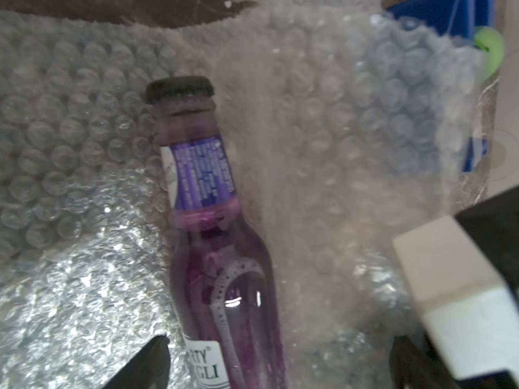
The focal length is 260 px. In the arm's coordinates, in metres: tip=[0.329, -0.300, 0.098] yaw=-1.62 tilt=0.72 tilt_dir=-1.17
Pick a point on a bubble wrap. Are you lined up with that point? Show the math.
Bubble wrap: at (42, 236)
Spot straight below the gripper: (239, 313)
Offset right in the image ≈ -0.066 m
Offset up in the image ≈ 0.033 m
Image right, in the arm's axes = (cos(yaw), sin(yaw)) = (cos(-1.62), sin(-1.62)) = (-0.049, -0.999)
Image up, in the arm's axes = (-sin(yaw), cos(yaw)) = (0.999, -0.049)
Move = offset right × image right + offset up × image up = -0.066 × (-0.049, -0.999) + 0.033 × (0.999, -0.049) = (0.036, 0.064) m
Target = tip + move = (0.329, -0.300) + (0.036, 0.064) = (0.365, -0.236) m
Distance to move = √(0.036² + 0.064²) = 0.073 m
Lined up (within 0.02 m)? 0.073 ≥ 0.02, so no
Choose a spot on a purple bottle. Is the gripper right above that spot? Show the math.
Purple bottle: at (221, 267)
Spot straight below the gripper: (239, 313)
Offset right in the image ≈ -0.005 m
Offset up in the image ≈ 0.020 m
Image right, in the arm's axes = (cos(yaw), sin(yaw)) = (cos(-1.62), sin(-1.62)) = (-0.049, -0.999)
Image up, in the arm's axes = (-sin(yaw), cos(yaw)) = (0.999, -0.049)
Move = offset right × image right + offset up × image up = -0.005 × (-0.049, -0.999) + 0.020 × (0.999, -0.049) = (0.020, 0.004) m
Target = tip + move = (0.329, -0.300) + (0.020, 0.004) = (0.349, -0.296) m
Distance to move = √(0.020² + 0.004²) = 0.02040 m
Lined up (within 0.02 m)? 0.02040 ≥ 0.02, so no
